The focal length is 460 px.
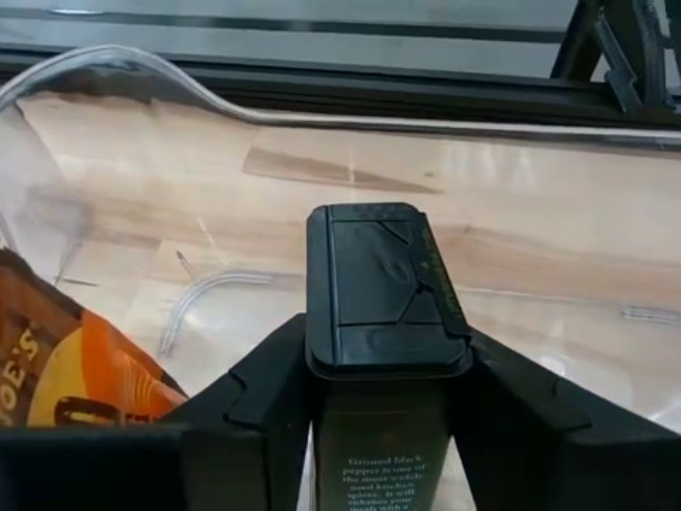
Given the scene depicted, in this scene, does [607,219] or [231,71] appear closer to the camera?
[607,219]

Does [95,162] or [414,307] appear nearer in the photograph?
[414,307]

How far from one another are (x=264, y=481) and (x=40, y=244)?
0.736 feet

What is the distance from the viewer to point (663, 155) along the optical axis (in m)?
0.23

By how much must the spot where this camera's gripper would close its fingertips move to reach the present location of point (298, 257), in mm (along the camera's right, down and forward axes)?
(-29, -18, 105)

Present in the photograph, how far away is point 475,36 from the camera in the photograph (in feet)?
5.80

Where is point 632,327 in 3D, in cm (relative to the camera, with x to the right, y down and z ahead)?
(11.7, 2.9, 18.5)

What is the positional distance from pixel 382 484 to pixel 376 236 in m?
0.05

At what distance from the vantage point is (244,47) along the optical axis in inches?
73.25

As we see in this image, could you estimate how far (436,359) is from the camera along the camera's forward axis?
8.0cm

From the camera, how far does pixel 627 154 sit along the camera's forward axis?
23.1 centimetres

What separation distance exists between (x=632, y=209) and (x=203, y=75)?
237 mm

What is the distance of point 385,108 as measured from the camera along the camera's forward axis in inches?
9.97

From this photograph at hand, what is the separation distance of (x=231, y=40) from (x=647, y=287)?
2.01 m

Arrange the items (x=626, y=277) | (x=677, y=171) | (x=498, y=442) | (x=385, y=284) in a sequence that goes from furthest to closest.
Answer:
(x=677, y=171) → (x=626, y=277) → (x=385, y=284) → (x=498, y=442)

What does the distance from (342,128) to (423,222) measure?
0.16 m

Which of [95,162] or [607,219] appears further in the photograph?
[95,162]

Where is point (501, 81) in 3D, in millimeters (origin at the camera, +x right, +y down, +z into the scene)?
(86, -92, 245)

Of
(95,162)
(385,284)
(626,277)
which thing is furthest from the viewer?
(95,162)

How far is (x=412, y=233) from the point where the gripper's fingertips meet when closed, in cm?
2.5

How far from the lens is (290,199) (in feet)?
0.77

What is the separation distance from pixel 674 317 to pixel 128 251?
0.24m

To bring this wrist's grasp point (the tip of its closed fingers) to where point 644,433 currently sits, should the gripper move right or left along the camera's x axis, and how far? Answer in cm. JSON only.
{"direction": "right", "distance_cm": 2.8}

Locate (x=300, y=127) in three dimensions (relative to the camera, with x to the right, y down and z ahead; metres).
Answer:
(-0.023, -0.072, 0.259)

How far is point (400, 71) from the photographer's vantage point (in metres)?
0.25

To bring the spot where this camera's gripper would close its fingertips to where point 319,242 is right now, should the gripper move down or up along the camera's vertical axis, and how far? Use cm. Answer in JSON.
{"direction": "up", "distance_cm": 2.2}

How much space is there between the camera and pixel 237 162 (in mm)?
249
